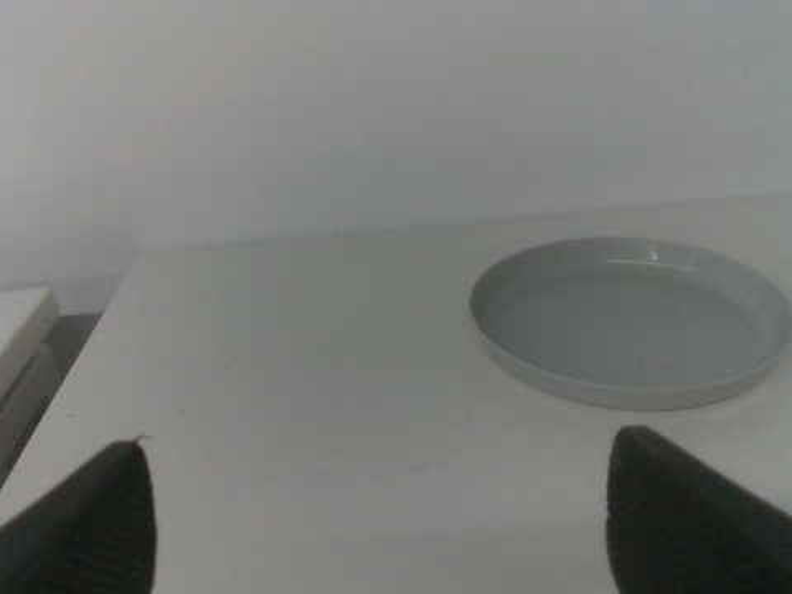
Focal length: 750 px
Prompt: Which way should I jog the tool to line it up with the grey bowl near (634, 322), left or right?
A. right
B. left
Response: A

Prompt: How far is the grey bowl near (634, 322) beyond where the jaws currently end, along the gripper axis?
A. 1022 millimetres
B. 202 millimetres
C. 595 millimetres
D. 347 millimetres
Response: D

